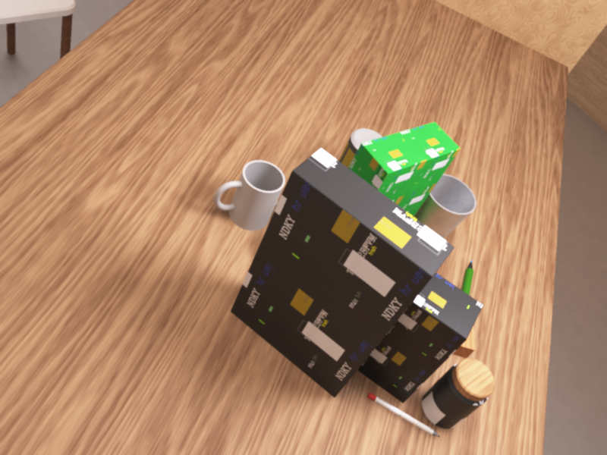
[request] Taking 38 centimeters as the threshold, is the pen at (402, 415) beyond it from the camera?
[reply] yes
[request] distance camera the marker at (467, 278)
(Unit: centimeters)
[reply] 108.0 centimeters
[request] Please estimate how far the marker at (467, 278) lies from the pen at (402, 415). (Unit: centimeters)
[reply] 29.7 centimeters
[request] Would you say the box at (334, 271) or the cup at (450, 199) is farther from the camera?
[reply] the cup
